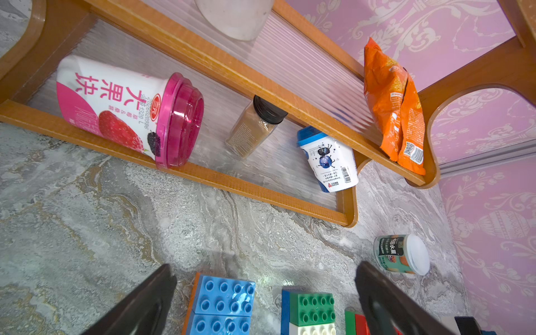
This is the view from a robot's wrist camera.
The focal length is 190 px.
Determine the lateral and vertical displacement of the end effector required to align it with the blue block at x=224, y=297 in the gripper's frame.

1.8 inches left, 4.8 inches down

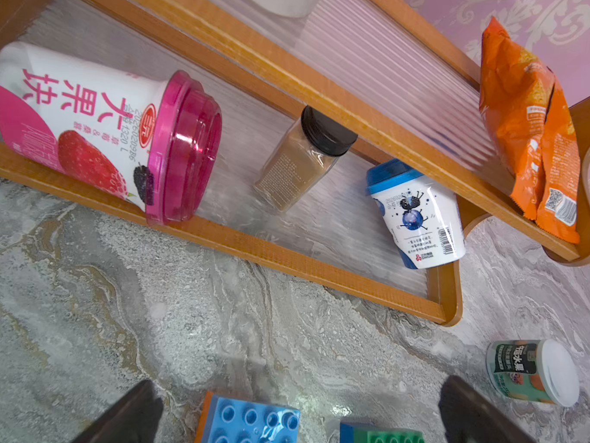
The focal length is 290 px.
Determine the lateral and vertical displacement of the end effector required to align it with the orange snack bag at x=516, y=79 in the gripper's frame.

6.4 inches right, 3.2 inches up

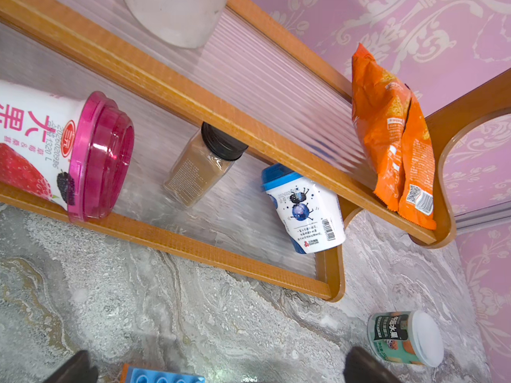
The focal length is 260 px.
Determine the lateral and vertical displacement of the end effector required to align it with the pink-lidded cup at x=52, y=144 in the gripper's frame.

4.5 inches left, 1.9 inches up

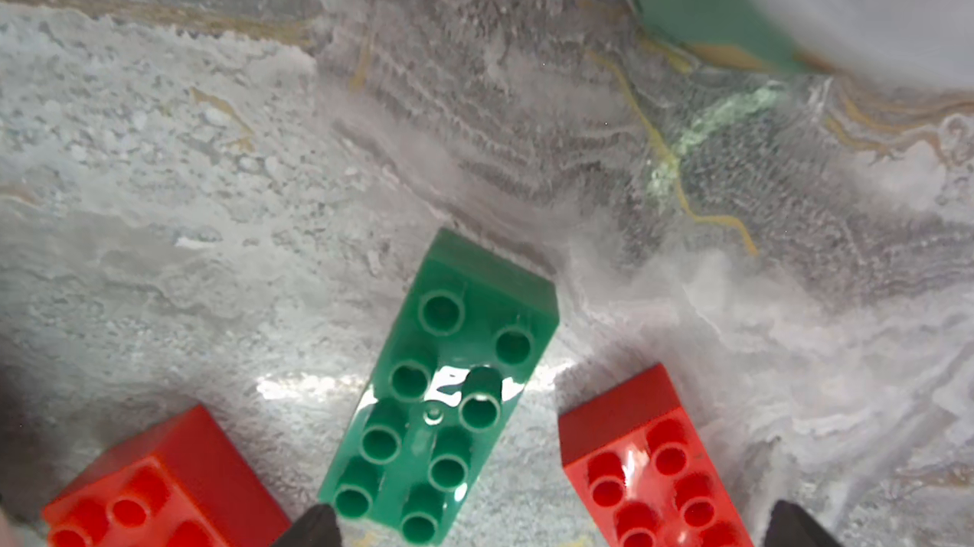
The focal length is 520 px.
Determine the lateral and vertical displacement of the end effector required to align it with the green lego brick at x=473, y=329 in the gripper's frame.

0.6 inches left, 1.0 inches up

